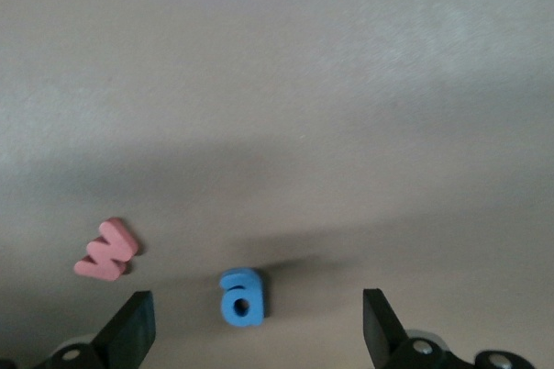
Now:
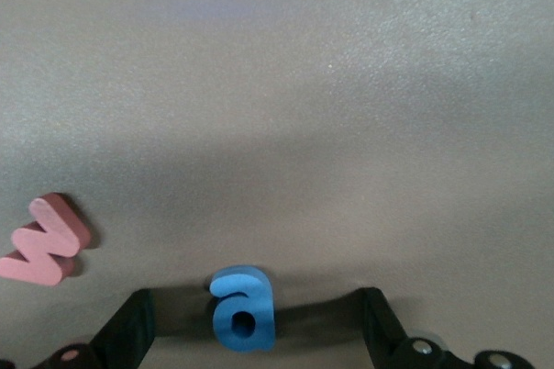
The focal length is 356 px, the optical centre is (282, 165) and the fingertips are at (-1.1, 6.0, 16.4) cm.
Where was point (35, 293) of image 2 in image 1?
[98, 285]
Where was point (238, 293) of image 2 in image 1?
[238, 286]
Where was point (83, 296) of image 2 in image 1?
[131, 287]
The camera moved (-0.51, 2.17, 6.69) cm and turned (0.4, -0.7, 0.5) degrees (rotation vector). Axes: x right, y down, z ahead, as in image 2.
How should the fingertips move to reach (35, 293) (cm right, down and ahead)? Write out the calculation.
Match in image 1: (98, 285)
Lens distortion: small
Without the rotation = (98, 285) rotated by (-0.4, 0.7, -0.5) degrees = (104, 289)
Shift in x = 104 - 35 = 69 px
Pixels from centre = 104 - 282 = -178 px
Depth = (focal length · move right - pixels from centre · move ahead) / shift = (356 · (-0.51) - (-178) · 6.69) / 69 = (-181.56 - (-1190.82)) / 69 = 1009.26 / 69 = 14.6 cm
Right of the camera ≈ -10.3 cm
Down from the camera ≈ 5.3 cm
Offset = (right, down, depth) - fingertips = (-10.3, 5.3, 14.6) - (-1.1, 6.0, 16.4) = (-9.2, -0.7, -1.8) cm
If I closed now, would that point be between the fingertips? no
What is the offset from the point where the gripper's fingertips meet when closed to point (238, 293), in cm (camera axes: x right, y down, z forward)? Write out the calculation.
Match in image 1: (238, 286)
Lens distortion: small
Without the rotation = (238, 286) rotated by (-0.4, 0.7, -0.5) degrees = (243, 289)
Shift in x = 243 - 238 = 5 px, too small to triangulate
Depth ≈ 13.9 cm
Right of the camera = (x - centre x) · depth / focal length = (238 - 282) · 13.9 / 356 = -1.7 cm
Down from the camera = (y - centre y) · depth / focal length = (293 - 165) · 13.9 / 356 = 5.0 cm
Offset = (right, down, depth) - fingertips = (-1.7, 5.0, 13.9) - (-1.1, 6.0, 16.4) = (-0.6, -1.0, -2.5) cm
If I closed now, would that point be between the fingertips? maybe
